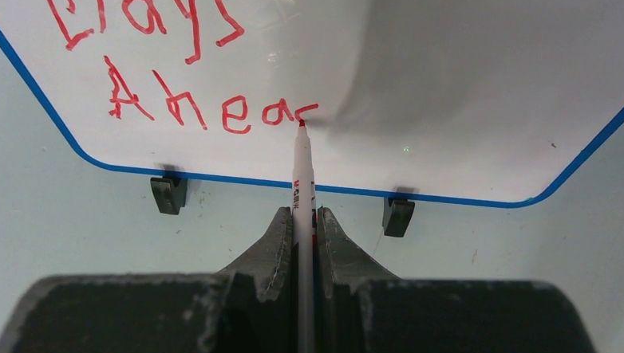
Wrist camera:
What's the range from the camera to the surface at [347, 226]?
23.9 cm

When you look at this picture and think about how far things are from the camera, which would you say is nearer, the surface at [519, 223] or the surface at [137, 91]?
the surface at [137, 91]

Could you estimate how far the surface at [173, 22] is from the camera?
14.2 cm

